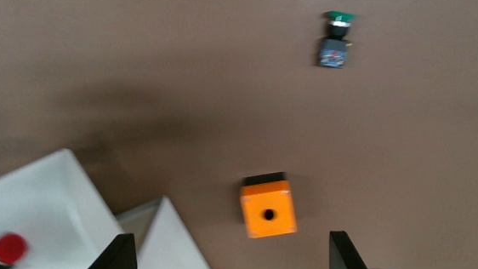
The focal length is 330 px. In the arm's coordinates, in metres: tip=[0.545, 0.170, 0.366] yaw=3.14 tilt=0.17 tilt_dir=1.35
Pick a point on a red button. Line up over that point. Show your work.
Red button: pixel (8, 248)
Where the gripper would land: (253, 90)
Gap right in the image ≈ -0.306 m
Gap up in the image ≈ -0.165 m
Image right, in the arm's axes = (cos(yaw), sin(yaw)) = (cos(3.14), sin(3.14)) = (-1.000, 0.002)
Image up, in the arm's axes = (-sin(yaw), cos(yaw)) = (-0.002, -1.000)
Move = gap right * image right + gap up * image up = -0.306 * (-1.000, 0.002) + (-0.165) * (-0.002, -1.000) = (0.306, 0.164) m
New position = tip + move = (0.545, 0.170) + (0.306, 0.164) = (0.851, 0.334) m
Length of the move = sqrt(0.306^2 + 0.164^2) = 0.347 m
Lined up to begin with (within 0.02 m)? 0.347 >= 0.02, so no
